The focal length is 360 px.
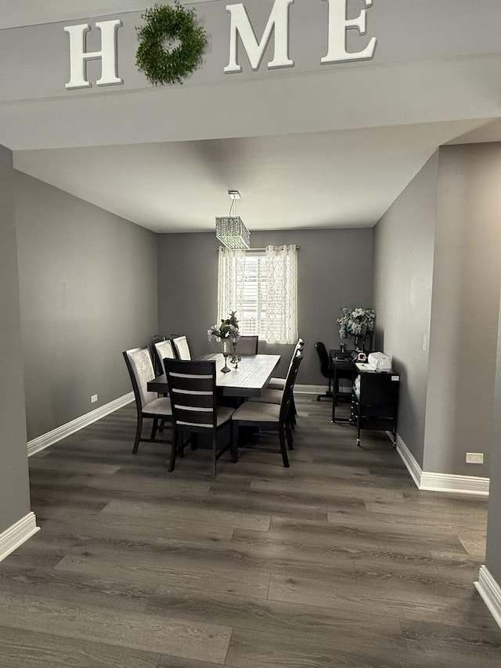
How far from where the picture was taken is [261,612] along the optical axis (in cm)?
169

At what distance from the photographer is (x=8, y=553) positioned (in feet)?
6.82

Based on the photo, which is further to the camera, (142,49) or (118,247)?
(118,247)

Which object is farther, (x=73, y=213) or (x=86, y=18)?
(x=73, y=213)

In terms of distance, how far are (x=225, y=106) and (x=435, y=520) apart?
2791mm

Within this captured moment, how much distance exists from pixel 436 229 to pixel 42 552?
3.37 meters

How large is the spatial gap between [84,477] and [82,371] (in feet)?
5.29

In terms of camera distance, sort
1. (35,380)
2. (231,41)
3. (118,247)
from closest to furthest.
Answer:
(231,41) < (35,380) < (118,247)

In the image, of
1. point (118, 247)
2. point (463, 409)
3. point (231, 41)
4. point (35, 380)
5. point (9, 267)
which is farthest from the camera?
point (118, 247)

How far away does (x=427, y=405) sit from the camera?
282cm

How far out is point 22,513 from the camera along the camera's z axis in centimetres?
221

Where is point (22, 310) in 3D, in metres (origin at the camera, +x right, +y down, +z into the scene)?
(-2.12, -0.22, 3.37)

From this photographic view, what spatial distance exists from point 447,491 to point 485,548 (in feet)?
2.63

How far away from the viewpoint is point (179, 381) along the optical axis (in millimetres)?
2965

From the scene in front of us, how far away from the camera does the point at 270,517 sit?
8.01ft

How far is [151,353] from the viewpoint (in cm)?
586

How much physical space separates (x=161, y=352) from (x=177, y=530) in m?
2.12

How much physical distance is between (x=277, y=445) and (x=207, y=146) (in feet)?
9.24

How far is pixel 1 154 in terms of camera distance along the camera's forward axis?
2021mm

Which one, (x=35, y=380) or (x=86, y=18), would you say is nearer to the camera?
(x=86, y=18)

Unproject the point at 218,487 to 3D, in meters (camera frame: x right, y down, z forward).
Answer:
(-0.25, 1.20, 2.83)

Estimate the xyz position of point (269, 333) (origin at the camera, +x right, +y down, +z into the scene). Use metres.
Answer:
(0.32, -0.01, 5.99)

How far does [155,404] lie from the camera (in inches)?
139
